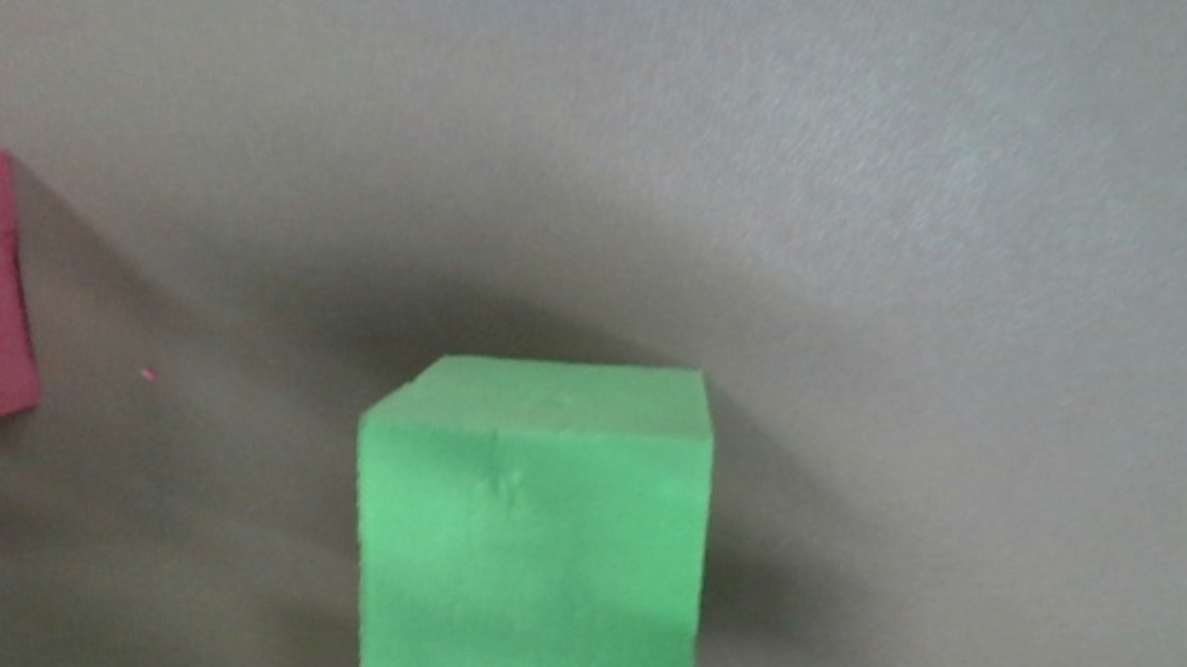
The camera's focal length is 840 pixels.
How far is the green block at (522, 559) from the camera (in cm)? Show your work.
Real span ≈ 5.4 cm
Edge pixels: (361, 549), (699, 570)
Apparent span = √((699 − 361)² + (570 − 549)²) = 339 px
Distance from the camera = focal length × real span / apparent span = 840 × 5.4 / 339 = 13.4 cm
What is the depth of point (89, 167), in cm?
18.4
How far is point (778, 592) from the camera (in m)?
0.197
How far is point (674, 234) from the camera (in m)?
0.181
